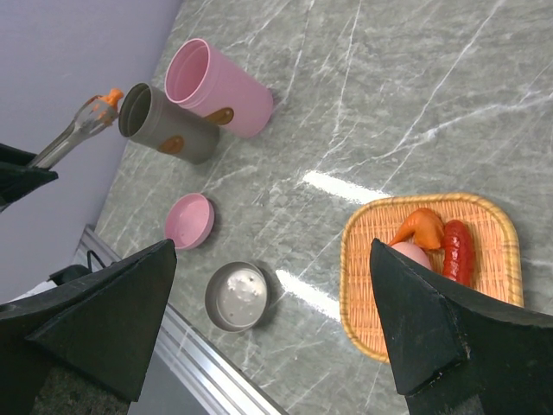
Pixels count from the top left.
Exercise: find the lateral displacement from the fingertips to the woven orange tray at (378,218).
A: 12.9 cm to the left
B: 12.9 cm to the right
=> B
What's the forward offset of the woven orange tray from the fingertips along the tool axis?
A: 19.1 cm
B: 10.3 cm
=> A
